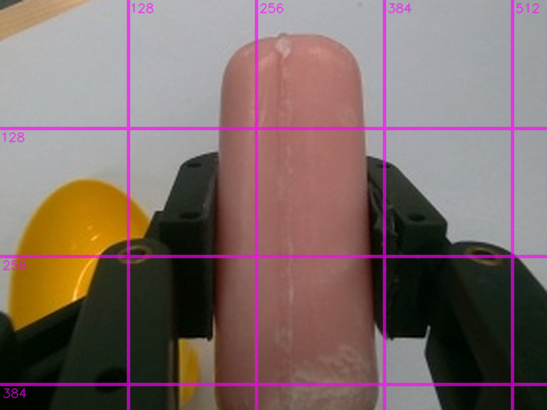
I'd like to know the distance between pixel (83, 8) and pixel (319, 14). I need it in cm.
18.6 cm.

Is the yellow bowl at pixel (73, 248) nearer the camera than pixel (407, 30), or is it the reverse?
The yellow bowl at pixel (73, 248).

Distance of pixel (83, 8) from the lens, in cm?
32.6 cm.

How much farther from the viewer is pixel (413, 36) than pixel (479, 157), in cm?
4.3 cm.

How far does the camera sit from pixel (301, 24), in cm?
31.7 cm.

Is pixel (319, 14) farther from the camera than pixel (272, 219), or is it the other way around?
Pixel (319, 14).

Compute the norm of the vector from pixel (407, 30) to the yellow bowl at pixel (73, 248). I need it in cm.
27.1 cm.

